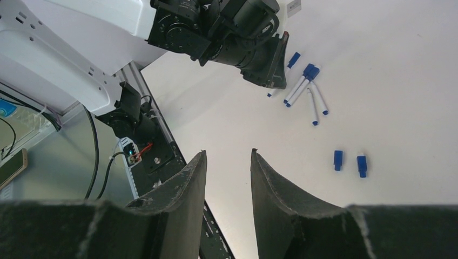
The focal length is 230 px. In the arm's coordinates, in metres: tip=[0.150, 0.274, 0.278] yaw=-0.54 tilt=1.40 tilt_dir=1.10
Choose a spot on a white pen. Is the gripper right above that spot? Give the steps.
White pen: pixel (320, 101)
Spot straight below the gripper: (288, 215)
Offset right in the image: about 0.085 m
Offset up in the image: about 0.207 m
Image right, in the arm's axes = (cos(yaw), sin(yaw)) = (cos(-0.54), sin(-0.54)) = (0.858, -0.514)
Image up, in the arm's axes = (-sin(yaw), cos(yaw)) = (0.514, 0.858)
Move = offset right * image right + offset up * image up = 0.085 * (0.858, -0.514) + 0.207 * (0.514, 0.858) = (0.179, 0.134) m
Goal = tip + move = (0.150, 0.274) + (0.179, 0.134) = (0.329, 0.408) m
Distance to move = sqrt(0.179^2 + 0.134^2) = 0.224 m
Lined up (within 0.02 m)? 0.224 >= 0.02, so no
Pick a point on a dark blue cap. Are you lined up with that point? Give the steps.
Dark blue cap: pixel (337, 153)
Spot straight below the gripper: (288, 215)
Offset right in the image: about 0.093 m
Offset up in the image: about 0.094 m
Image right, in the arm's axes = (cos(yaw), sin(yaw)) = (cos(-0.54), sin(-0.54)) = (0.858, -0.514)
Image up, in the arm's axes = (-sin(yaw), cos(yaw)) = (0.514, 0.858)
Move = offset right * image right + offset up * image up = 0.093 * (0.858, -0.514) + 0.094 * (0.514, 0.858) = (0.128, 0.033) m
Goal = tip + move = (0.150, 0.274) + (0.128, 0.033) = (0.278, 0.307) m
Distance to move = sqrt(0.128^2 + 0.033^2) = 0.132 m
Lined up (within 0.02 m)? 0.132 >= 0.02, so no
